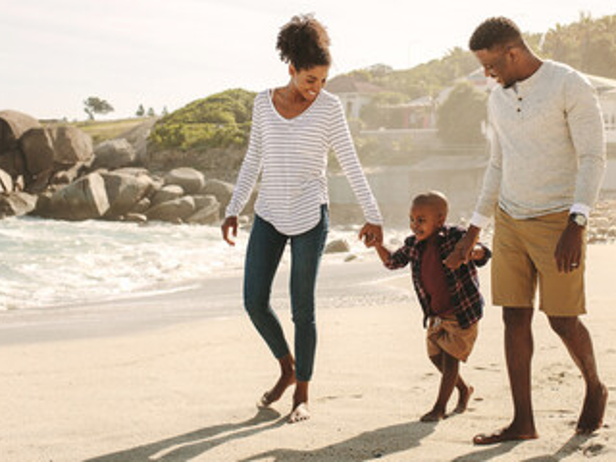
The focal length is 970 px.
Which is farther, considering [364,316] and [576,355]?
[364,316]

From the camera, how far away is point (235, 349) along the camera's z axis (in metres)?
6.54

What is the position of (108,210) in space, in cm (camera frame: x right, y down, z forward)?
(-593, -60, 2892)

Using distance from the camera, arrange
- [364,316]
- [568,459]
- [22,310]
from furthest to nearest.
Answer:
[22,310], [364,316], [568,459]

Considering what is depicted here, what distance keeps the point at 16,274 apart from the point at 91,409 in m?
8.35

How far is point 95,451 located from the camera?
4.01 m

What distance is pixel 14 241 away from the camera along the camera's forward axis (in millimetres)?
18440

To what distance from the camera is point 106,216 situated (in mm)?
28919

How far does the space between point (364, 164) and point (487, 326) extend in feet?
125

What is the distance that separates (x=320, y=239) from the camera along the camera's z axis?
14.7 ft

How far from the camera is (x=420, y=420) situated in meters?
4.35

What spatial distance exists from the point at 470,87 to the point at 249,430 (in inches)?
1731

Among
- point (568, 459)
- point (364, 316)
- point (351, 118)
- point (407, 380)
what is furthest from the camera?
point (351, 118)

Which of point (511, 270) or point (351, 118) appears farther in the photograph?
point (351, 118)

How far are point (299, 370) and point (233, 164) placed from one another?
117 ft

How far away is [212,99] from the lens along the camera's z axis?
45.2 m

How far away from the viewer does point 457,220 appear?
30.7m

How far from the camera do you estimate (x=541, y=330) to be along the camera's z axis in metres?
6.50

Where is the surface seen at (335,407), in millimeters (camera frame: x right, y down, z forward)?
(135, 854, 4730)

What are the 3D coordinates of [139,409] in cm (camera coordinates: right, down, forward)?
(-83, 88, 480)

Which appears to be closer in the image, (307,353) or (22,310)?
(307,353)

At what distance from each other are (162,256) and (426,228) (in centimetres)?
1141

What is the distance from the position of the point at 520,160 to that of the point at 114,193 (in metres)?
26.3
